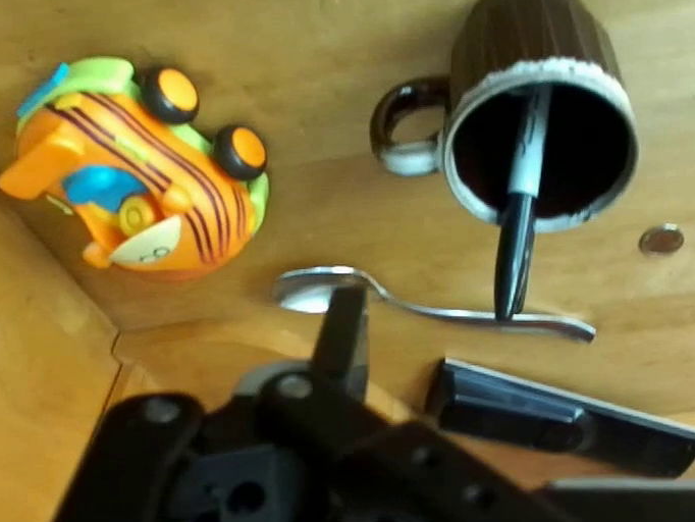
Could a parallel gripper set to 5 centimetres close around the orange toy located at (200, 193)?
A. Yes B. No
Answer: B.
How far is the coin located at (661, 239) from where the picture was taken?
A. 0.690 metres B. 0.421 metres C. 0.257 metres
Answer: B.
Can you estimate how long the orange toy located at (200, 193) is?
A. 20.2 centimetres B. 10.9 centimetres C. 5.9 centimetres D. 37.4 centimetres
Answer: B.
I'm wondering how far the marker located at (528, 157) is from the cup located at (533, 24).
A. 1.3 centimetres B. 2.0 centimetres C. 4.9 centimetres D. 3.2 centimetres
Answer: C.
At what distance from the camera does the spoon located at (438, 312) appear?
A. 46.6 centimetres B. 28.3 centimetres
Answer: A.
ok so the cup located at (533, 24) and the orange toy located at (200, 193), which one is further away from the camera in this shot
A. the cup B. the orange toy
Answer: B.
